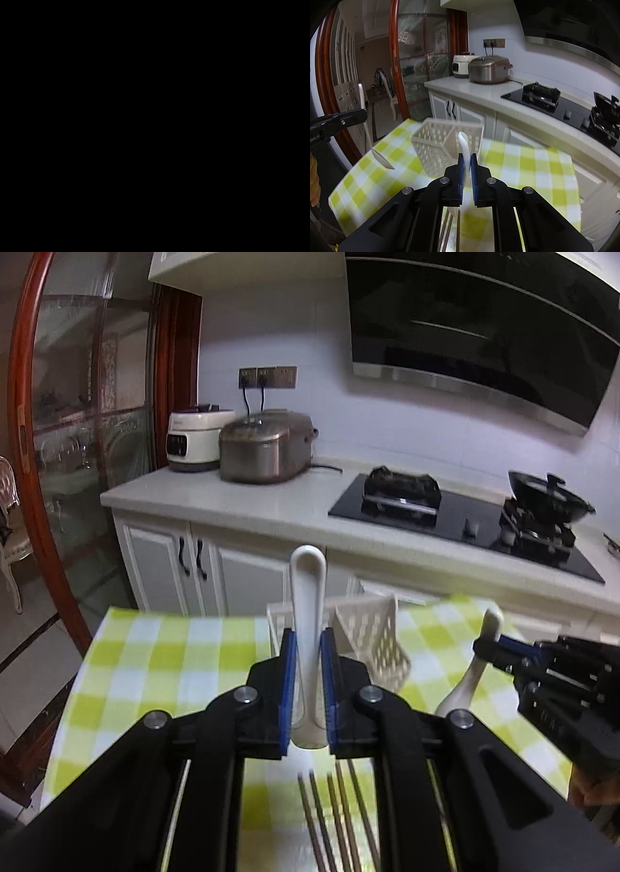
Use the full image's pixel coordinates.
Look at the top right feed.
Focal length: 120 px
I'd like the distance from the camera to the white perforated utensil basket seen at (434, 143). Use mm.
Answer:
222 mm
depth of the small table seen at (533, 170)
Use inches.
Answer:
12.5 in
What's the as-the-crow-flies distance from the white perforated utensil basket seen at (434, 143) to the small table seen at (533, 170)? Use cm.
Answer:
30.5 cm
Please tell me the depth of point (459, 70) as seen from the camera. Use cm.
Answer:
98.8 cm
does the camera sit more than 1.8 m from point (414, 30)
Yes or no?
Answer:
no
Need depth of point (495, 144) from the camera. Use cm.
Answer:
42.9 cm
